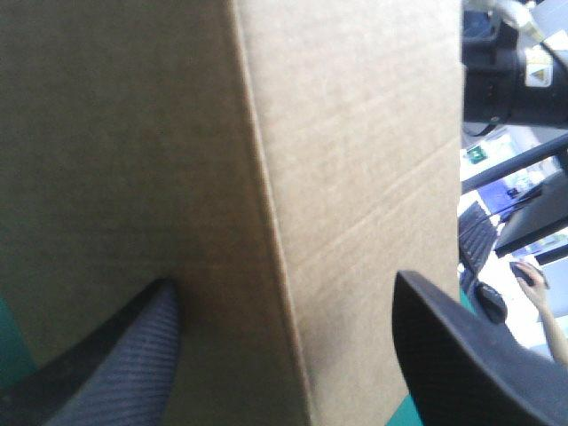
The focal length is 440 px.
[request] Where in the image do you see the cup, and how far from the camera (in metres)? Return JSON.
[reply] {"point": null, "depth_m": null}
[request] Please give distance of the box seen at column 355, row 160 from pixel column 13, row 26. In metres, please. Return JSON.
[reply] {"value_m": 0.098}
